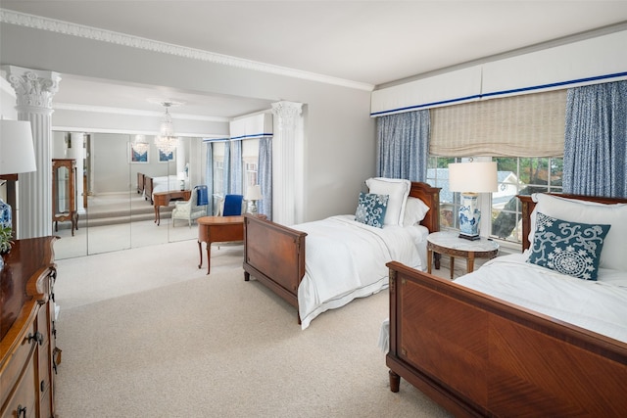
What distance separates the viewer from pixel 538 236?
2641 millimetres

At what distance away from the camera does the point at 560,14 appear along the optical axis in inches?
109

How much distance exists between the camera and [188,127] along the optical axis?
684 cm

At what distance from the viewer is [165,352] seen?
8.45 ft

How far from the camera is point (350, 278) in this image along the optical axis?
3332 mm

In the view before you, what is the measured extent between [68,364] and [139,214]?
387 cm

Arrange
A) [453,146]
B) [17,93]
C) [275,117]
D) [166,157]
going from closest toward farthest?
[17,93]
[453,146]
[275,117]
[166,157]

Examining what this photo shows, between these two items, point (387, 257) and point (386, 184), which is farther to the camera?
point (386, 184)

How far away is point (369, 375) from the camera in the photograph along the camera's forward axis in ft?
7.52

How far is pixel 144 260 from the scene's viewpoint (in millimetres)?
5051

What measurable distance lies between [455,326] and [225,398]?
54.6 inches

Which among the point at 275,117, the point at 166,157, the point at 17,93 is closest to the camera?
the point at 17,93

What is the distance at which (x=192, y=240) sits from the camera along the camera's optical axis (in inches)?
248

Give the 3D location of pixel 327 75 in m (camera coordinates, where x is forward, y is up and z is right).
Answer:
(4.60, 1.75, 0.19)

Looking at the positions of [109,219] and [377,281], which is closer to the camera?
[377,281]

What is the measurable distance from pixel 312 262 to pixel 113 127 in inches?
196

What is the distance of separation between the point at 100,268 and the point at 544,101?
5574 millimetres

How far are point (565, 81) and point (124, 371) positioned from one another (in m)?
4.27

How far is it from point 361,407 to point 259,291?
78.8 inches

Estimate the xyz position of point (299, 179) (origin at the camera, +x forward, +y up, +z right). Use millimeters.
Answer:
(4754, 400, -193)

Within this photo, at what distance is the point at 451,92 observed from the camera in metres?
4.07

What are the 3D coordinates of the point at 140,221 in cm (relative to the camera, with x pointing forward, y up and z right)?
(592, -22, -293)

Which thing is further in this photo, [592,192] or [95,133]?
[95,133]
